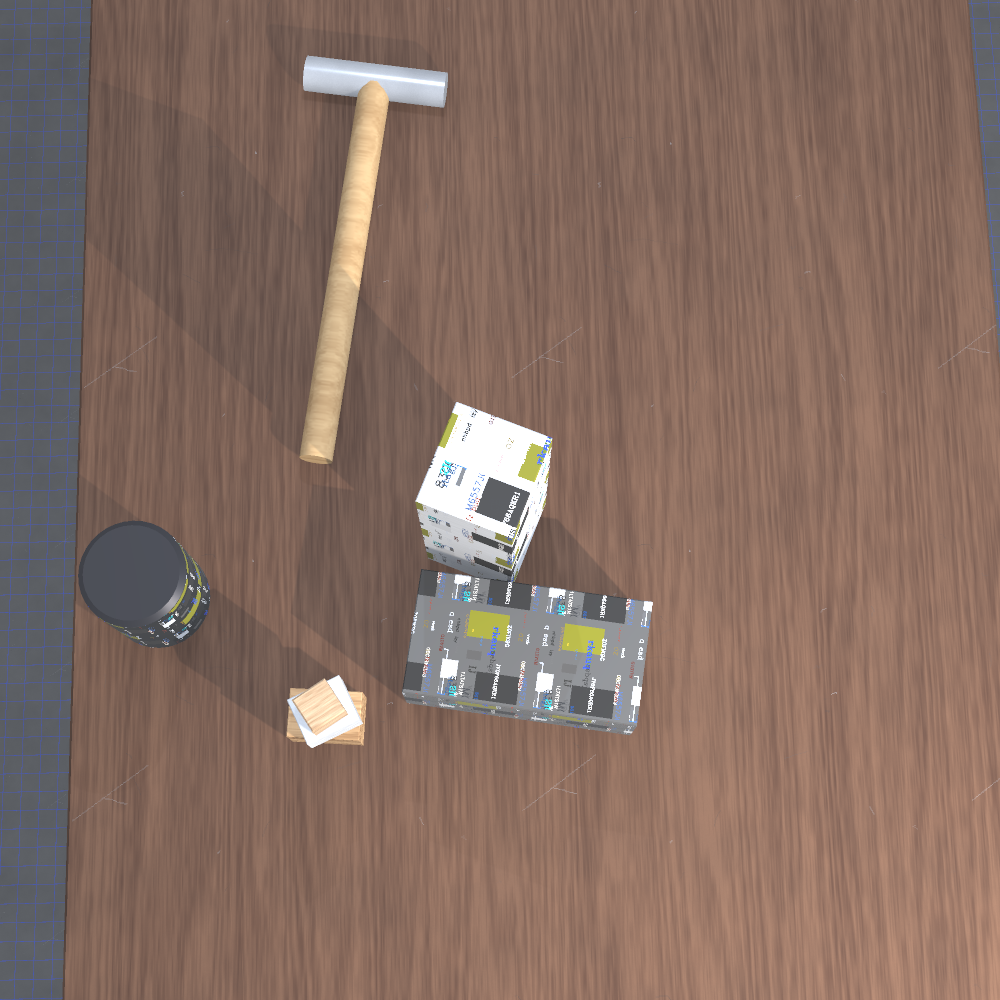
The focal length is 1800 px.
**What's the distance to the hammer located at x=353, y=222 from the camera position?
(A) 137 cm (B) 298 cm**
(A)

**Where along the depth axis is the box located at x=527, y=652, counting from the camera?
(A) 506 cm (B) 1017 cm (C) 125 cm (D) 252 cm**
(C)

**What's the depth to the can located at x=144, y=584?
(A) 122 cm (B) 325 cm (C) 199 cm**
(A)

**Depth reading at the spot at x=460, y=637?
(A) 33 cm (B) 244 cm (C) 125 cm (D) 64 cm**
(C)

**What is the Euclidean distance between the can located at x=144, y=584 and the spot at x=350, y=320?
(A) 27 cm (B) 78 cm (C) 46 cm**
(A)

**how far away is the spot at x=2, y=304 from the camera in this shot
(A) 228 cm (B) 136 cm**
(A)

**Estimate how far from the lens the spot at x=223, y=230 is.
(A) 35 cm (B) 139 cm (C) 70 cm**
(B)

**Can you tell how far the spot at x=350, y=320 is from the camera?
(A) 36 cm (B) 70 cm (C) 136 cm**
(C)

